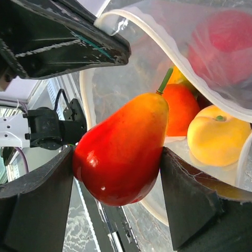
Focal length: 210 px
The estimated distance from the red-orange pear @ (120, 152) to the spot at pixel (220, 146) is 12 cm.
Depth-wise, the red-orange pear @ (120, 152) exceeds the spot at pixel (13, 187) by 4 cm.
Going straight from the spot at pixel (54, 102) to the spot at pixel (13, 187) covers 61 cm.
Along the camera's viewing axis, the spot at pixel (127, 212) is 42 cm out.
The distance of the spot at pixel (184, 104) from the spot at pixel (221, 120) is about 7 cm.
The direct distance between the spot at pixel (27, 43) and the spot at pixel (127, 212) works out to 38 cm.
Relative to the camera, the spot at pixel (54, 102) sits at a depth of 65 cm.
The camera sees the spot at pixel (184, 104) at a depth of 26 cm.
